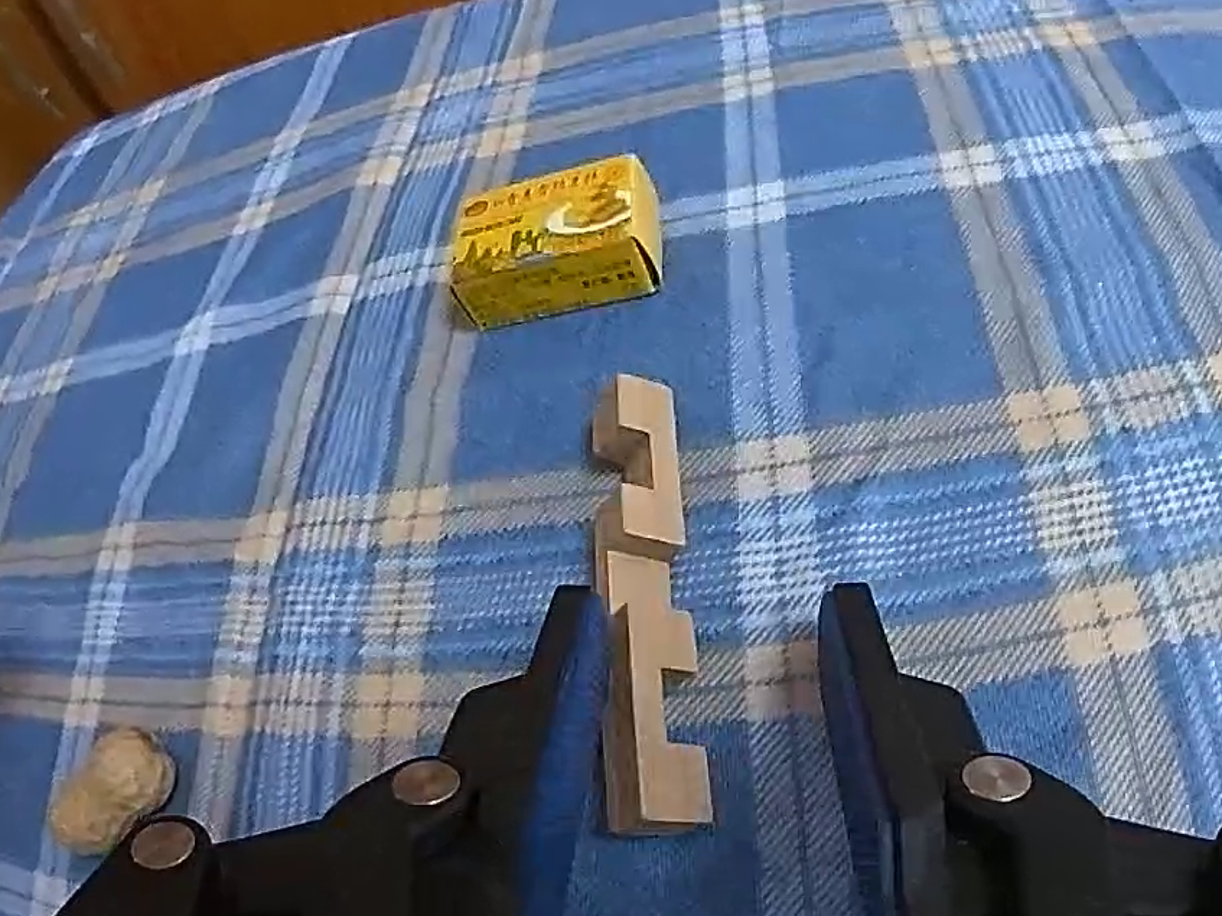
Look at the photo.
Would the plaid cloth located at (1175,293) have to shift to the right or to the left to be centred horizontally in the shot? Answer in JSON.
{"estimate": "left"}
If the box located at (557,243) marks the destination, how far should the plaid cloth located at (1175,293) travel left/right, up/down and forward/back as the camera sees it? Report lengths in centimetres. Round it. Positive means left and up and forward. Answer in JSON.
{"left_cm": 12, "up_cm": 1, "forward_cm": 2}
